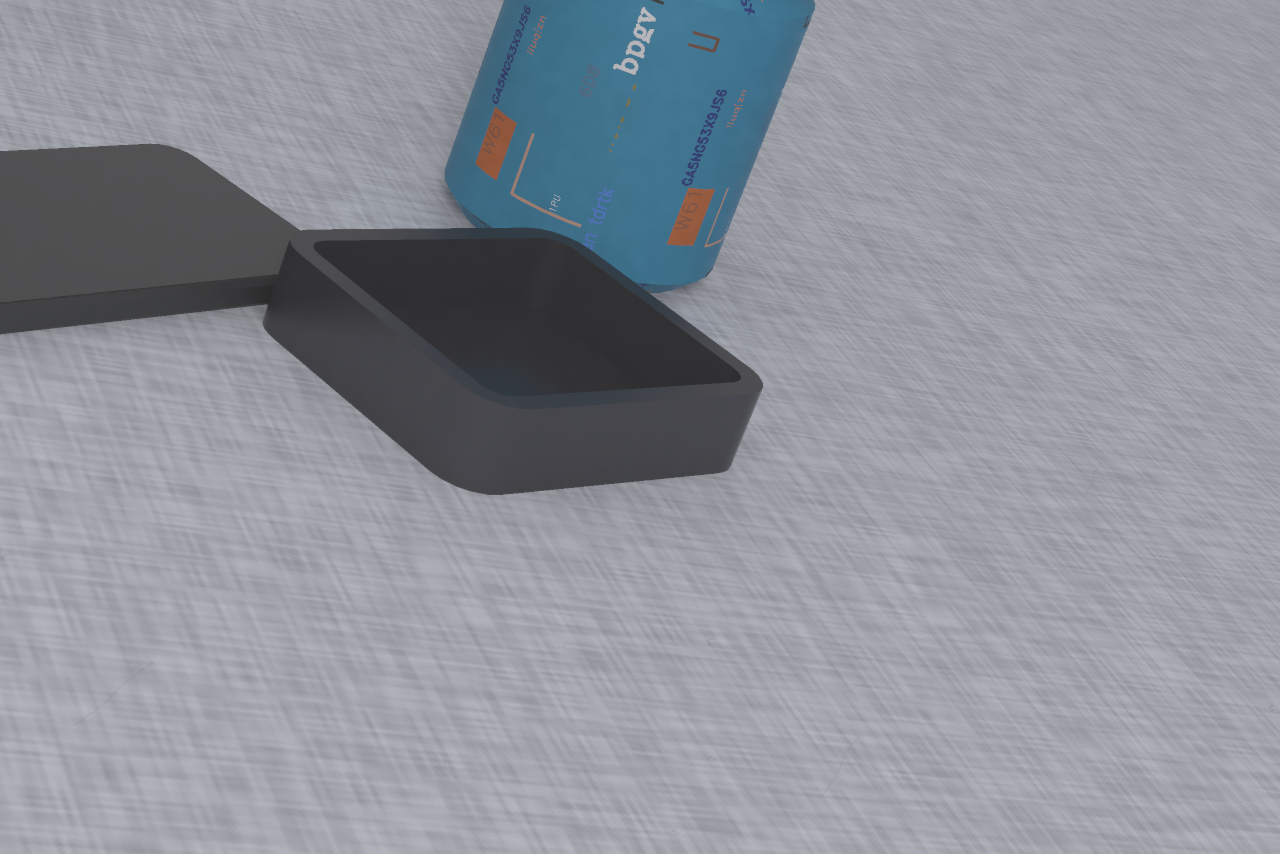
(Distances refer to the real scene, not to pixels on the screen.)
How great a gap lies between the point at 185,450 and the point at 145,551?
2.00 inches

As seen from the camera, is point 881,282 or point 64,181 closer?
point 64,181

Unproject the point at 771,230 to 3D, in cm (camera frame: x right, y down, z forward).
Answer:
(4.1, -6.1, 93.1)

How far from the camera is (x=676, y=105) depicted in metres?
0.807

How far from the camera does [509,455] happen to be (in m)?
0.686

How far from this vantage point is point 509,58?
2.695 ft

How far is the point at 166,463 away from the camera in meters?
0.647

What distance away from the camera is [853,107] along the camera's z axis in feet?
3.571

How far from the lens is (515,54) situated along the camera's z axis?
2.688ft

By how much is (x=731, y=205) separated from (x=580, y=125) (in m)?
0.057

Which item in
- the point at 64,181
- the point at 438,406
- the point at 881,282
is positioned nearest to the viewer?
the point at 438,406

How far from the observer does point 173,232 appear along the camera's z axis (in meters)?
0.741

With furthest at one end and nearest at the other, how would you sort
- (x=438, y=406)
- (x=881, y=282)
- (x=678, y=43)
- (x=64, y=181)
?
(x=881, y=282)
(x=678, y=43)
(x=64, y=181)
(x=438, y=406)

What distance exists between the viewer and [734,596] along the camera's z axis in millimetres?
687

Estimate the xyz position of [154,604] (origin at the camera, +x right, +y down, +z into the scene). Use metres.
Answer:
(-0.096, 0.035, 0.591)

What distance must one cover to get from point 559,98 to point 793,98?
27.4cm

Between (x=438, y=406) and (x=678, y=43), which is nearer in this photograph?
(x=438, y=406)

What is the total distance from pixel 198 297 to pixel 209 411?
0.165ft

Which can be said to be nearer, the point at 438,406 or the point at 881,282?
the point at 438,406

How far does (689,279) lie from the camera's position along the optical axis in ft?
2.768

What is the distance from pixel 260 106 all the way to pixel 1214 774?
348 mm

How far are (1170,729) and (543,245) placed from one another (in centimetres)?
20.9

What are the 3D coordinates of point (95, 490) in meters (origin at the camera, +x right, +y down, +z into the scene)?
(-0.114, 0.013, 0.625)
